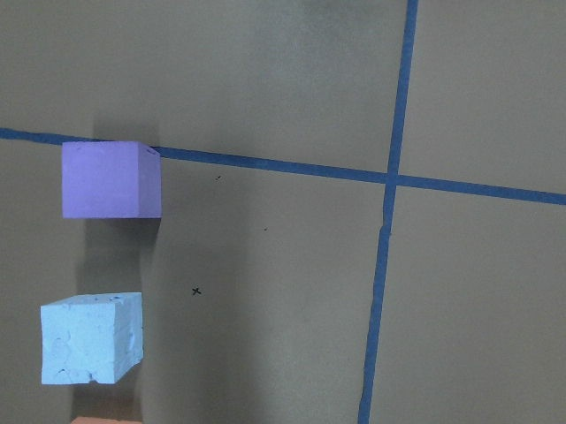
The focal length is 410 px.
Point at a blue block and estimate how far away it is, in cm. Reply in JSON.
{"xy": [91, 339], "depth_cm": 31.2}
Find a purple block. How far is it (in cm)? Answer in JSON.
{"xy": [111, 178], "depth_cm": 31.7}
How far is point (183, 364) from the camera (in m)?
0.37
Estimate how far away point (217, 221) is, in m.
0.38
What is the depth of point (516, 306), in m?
0.38
